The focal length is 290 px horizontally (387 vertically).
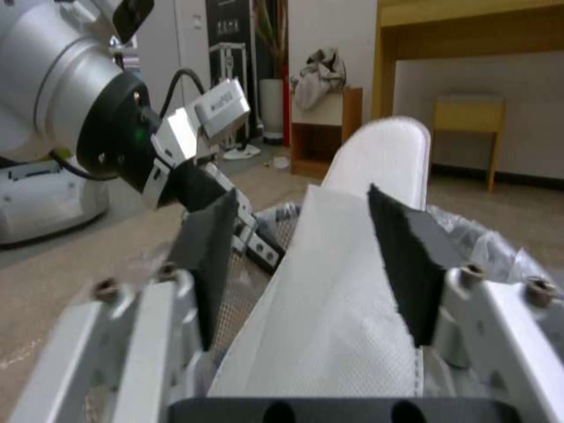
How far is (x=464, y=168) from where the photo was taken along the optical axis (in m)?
1.829

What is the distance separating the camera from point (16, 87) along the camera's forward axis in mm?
196

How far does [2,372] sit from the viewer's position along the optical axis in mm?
685

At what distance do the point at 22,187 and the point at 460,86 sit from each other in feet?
7.718

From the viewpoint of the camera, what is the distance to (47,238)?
1.290m

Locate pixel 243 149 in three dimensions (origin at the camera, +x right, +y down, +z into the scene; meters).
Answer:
(-0.355, -0.407, 2.542)

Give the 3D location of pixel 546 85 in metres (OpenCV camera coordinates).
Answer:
(1.436, -0.512, 1.561)

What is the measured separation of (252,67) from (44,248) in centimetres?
189.9

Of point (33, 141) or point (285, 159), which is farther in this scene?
point (285, 159)

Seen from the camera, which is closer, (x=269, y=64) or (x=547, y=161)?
(x=547, y=161)

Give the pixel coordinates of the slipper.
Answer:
(346, 306)

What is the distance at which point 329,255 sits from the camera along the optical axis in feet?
0.681

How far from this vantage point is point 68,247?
120.3 cm

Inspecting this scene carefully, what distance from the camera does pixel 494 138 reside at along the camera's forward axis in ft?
5.180

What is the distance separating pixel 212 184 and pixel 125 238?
4.058 ft

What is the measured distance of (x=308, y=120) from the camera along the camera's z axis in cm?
182.4

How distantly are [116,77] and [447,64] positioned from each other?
6.718ft

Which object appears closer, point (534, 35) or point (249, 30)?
point (534, 35)
